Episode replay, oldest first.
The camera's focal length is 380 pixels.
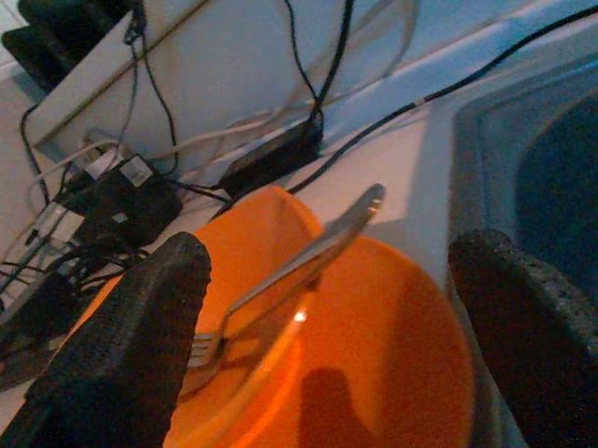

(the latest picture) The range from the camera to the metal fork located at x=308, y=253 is 147 millimetres.
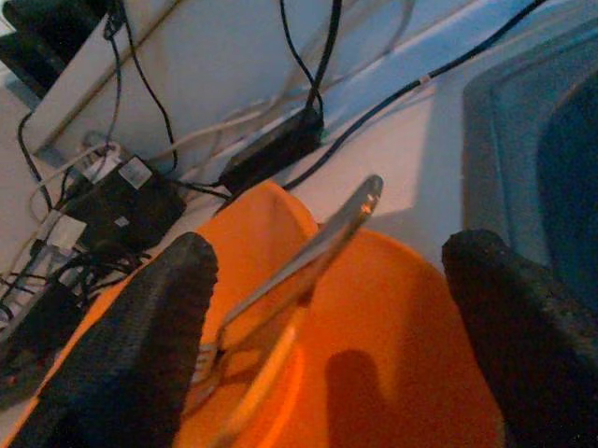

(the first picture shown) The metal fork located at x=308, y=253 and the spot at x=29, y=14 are 608 millimetres apart.
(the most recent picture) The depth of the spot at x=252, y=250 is 219 millimetres.
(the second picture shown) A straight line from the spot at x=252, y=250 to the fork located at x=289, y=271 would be 87 millimetres long.
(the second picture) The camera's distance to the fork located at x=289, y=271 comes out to 135 millimetres.
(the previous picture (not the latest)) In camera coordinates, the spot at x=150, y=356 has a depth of 69 millimetres.
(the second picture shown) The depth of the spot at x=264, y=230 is 211 millimetres.
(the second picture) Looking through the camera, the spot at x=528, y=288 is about 68 millimetres away.
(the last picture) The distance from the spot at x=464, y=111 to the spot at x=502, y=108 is 28 millimetres.
